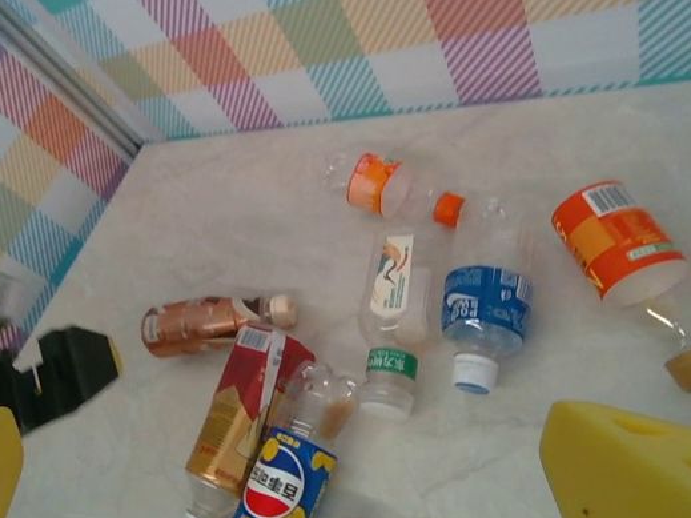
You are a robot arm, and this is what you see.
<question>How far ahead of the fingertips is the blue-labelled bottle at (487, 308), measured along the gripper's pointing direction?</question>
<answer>25.2 cm</answer>
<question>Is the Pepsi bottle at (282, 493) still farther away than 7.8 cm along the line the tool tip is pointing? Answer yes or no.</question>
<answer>Yes</answer>
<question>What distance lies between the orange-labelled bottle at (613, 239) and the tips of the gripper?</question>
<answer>36.3 cm</answer>
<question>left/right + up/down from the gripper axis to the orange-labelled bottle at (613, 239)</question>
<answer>23.8 cm right and 9.1 cm down</answer>
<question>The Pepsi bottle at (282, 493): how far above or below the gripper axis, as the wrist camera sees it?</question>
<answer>27.0 cm down</answer>
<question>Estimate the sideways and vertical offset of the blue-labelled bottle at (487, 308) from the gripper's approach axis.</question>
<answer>15.7 cm right and 14.5 cm down</answer>
